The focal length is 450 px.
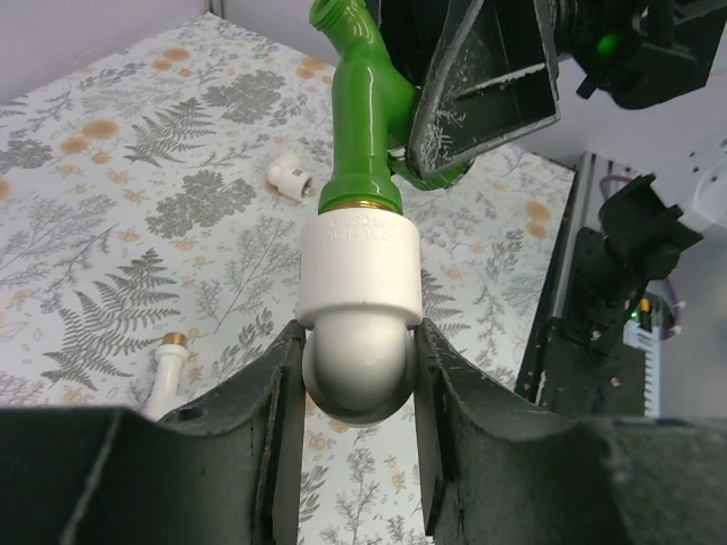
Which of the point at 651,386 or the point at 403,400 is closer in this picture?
the point at 403,400

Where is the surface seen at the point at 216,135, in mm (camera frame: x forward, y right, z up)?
(599, -208, 187)

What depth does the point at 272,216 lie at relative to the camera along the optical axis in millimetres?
531

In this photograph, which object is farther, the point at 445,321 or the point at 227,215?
the point at 227,215

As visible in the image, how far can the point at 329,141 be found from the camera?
2.096ft

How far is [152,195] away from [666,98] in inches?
19.66

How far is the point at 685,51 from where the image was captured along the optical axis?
0.26m

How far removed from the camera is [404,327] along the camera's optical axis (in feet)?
0.42

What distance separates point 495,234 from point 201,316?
1.228 feet

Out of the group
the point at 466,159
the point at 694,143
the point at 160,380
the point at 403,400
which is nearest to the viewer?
the point at 403,400

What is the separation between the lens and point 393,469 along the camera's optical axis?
1.250ft

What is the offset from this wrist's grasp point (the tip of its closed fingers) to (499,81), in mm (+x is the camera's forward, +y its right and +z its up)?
(28, 54, 97)

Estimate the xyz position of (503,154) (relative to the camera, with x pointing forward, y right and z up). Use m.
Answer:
(0.702, 0.211, 0.188)

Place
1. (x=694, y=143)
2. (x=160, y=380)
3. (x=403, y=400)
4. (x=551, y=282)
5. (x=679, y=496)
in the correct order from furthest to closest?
1. (x=694, y=143)
2. (x=551, y=282)
3. (x=160, y=380)
4. (x=403, y=400)
5. (x=679, y=496)

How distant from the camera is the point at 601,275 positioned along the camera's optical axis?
1.677 ft

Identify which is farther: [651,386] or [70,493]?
[651,386]

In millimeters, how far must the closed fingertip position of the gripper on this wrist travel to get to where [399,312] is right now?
29

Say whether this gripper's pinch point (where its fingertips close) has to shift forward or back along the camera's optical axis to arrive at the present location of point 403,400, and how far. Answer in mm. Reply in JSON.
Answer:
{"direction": "back", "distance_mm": 25}

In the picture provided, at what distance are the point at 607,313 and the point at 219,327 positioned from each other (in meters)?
0.43

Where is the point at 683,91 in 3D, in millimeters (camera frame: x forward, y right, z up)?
(274, 195, 113)

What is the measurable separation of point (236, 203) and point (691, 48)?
0.45 meters

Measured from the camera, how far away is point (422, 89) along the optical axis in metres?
0.16

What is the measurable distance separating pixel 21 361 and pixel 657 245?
59.5 centimetres

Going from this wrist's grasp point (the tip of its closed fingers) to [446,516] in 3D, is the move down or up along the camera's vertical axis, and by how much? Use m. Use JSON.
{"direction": "down", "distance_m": 0.027}

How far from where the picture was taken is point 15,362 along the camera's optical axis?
1.229 ft

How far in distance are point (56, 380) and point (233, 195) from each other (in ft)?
0.88

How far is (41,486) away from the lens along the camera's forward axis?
0.099ft
